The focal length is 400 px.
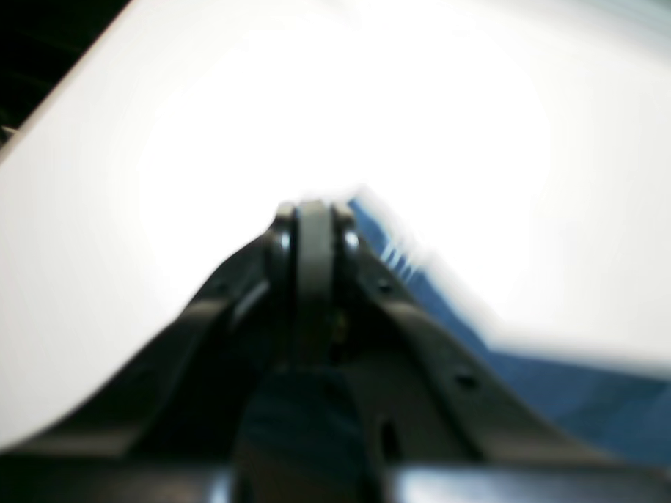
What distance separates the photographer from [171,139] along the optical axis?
30.2 centimetres

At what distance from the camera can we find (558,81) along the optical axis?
422 mm

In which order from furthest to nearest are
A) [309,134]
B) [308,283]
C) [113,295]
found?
1. [309,134]
2. [113,295]
3. [308,283]

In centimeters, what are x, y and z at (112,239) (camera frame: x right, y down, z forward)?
(-15.2, -0.8, 26.0)

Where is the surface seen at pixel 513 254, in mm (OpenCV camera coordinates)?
(137, 2, 322)

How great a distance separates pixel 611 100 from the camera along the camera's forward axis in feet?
1.39

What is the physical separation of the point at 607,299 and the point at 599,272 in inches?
0.88

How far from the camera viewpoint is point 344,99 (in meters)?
0.36

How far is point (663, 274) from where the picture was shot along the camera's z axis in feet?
1.11

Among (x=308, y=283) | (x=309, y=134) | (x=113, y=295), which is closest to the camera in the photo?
(x=308, y=283)

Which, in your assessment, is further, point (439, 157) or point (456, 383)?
point (439, 157)

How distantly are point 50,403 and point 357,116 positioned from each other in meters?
0.31

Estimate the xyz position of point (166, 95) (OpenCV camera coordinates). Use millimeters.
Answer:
(-141, -130, 320)

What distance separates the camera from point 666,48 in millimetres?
482

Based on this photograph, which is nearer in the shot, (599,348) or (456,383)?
(456,383)

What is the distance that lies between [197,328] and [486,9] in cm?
51.1

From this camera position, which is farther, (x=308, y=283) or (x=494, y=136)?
(x=494, y=136)

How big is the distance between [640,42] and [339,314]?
0.57 m

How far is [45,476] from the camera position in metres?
0.04

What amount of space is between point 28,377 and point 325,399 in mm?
175

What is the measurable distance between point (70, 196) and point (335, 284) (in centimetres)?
25.5

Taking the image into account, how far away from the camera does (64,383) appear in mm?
218

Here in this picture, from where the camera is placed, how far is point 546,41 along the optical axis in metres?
0.45
